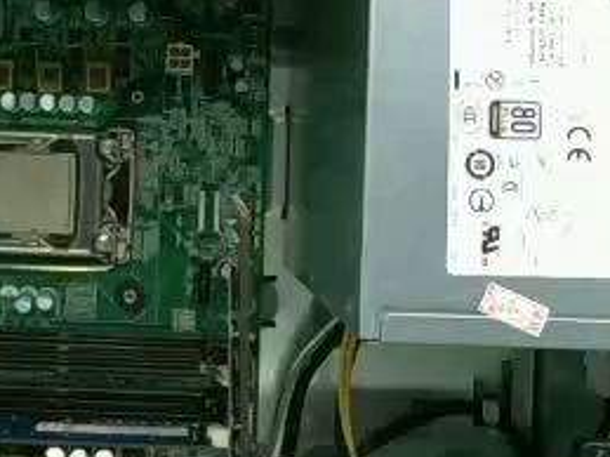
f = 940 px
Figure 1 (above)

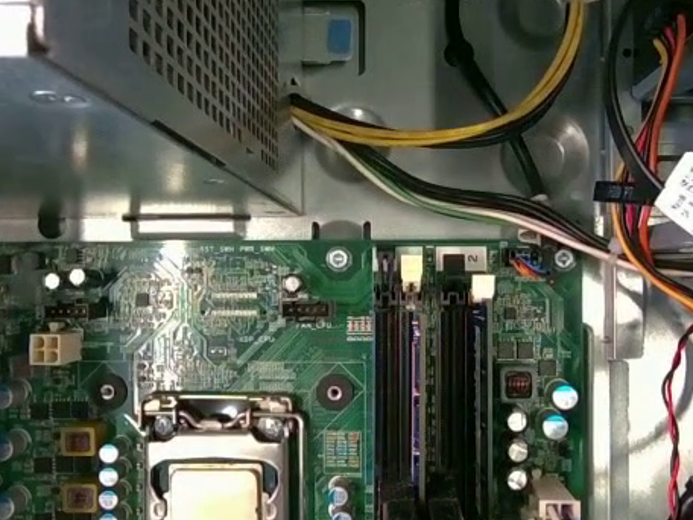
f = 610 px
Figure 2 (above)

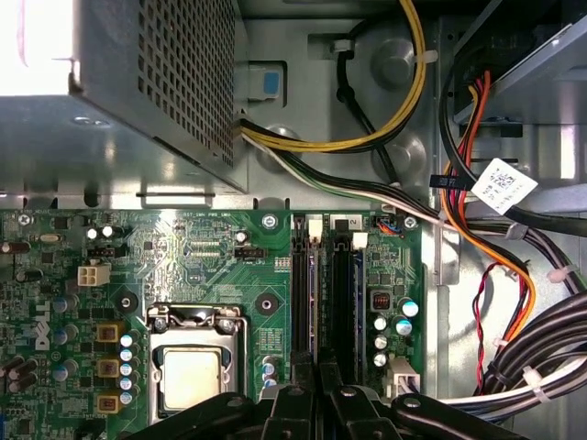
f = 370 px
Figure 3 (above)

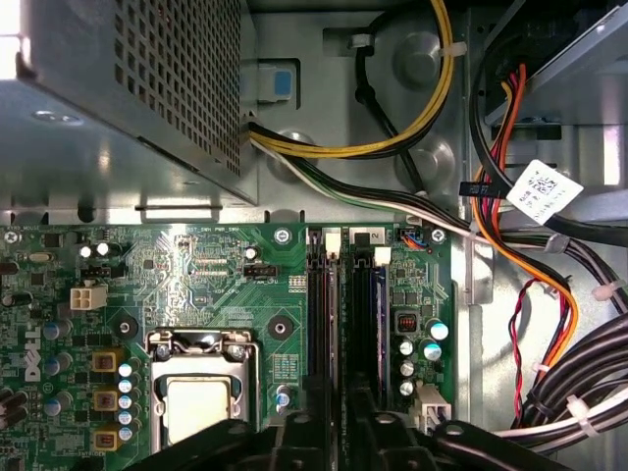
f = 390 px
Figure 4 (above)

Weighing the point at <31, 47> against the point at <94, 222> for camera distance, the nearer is the point at <31, 47>.
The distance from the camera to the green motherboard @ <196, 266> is 185 mm.
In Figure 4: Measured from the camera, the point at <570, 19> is 119 mm away.
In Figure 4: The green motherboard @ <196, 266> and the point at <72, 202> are 61 mm apart.
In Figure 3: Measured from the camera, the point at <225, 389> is 184 mm away.
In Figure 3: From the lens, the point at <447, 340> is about 196 mm away.
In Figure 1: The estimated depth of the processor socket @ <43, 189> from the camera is 337 mm.
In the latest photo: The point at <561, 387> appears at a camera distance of 123 mm.
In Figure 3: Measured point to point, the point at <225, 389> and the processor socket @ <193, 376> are 17 mm apart.
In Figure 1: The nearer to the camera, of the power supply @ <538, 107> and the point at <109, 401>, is the power supply @ <538, 107>.
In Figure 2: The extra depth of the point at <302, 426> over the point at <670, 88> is 42 mm.
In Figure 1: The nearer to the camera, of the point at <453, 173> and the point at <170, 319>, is the point at <453, 173>.
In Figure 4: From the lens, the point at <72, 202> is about 170 mm away.
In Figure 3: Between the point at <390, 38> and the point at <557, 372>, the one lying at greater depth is the point at <390, 38>.
